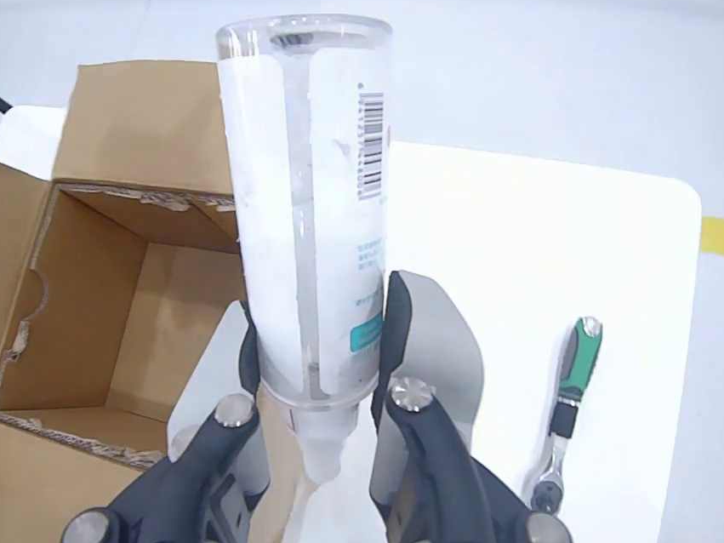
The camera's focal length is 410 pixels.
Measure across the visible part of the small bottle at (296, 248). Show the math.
Physical span ≈ 3.5 cm
Opposite edges: (241, 248), (384, 248)
Span in pixels = 384 − 241 = 143 px
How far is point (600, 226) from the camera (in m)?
0.442
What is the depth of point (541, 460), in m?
0.407
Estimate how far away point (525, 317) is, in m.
0.439
